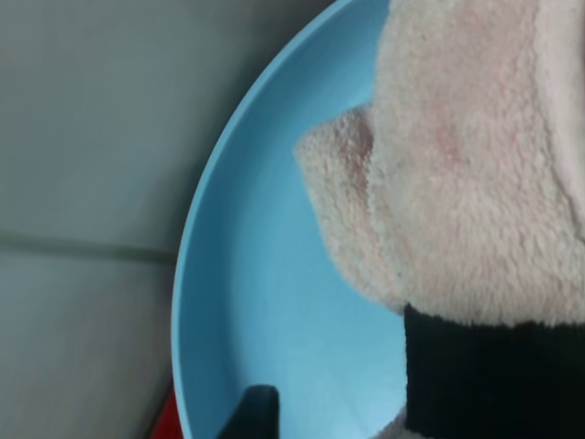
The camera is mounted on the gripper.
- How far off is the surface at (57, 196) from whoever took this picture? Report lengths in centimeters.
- Approximately 18.3 cm
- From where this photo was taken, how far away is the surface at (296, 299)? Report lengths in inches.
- Approximately 8.2 in
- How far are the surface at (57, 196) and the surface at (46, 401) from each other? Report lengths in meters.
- Approximately 0.076 m
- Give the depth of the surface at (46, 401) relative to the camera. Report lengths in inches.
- Approximately 8.4 in
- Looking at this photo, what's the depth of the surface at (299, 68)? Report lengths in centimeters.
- Approximately 19.9 cm
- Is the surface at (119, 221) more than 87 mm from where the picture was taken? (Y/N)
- Y
